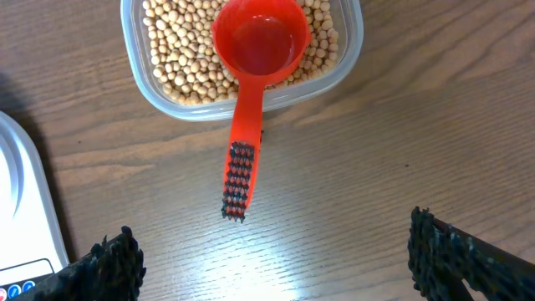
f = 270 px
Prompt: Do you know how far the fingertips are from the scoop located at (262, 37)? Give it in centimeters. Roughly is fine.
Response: approx 16 cm

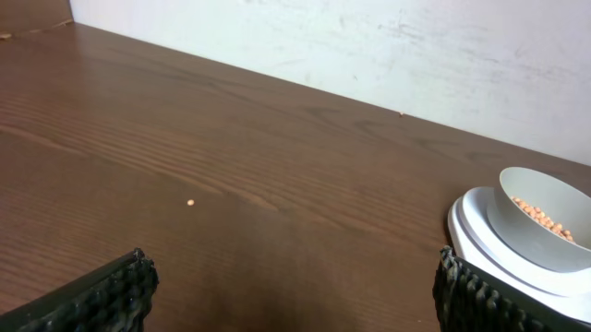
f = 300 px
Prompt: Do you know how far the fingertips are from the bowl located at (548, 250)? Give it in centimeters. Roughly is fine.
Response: approx 29 cm

